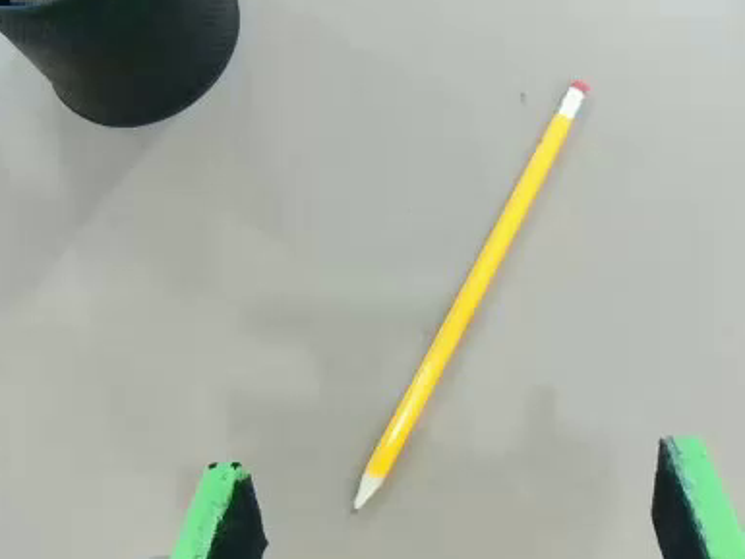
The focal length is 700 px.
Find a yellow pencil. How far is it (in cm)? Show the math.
Pixel: (473, 293)
Endpoints: (356, 509), (583, 84)
Size in pixels = √((583 − 356)² + (509 − 84)²) = 482 px
Physical size ≈ 18.4 cm
Distance = focal length × physical size ÷ size in pixels = 700 × 18.4 ÷ 482 = 26.7 cm
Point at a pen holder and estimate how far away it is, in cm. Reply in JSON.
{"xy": [134, 41], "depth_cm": 18.7}
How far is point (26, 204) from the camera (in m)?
0.23
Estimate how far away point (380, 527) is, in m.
0.24
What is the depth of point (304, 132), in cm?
25.1
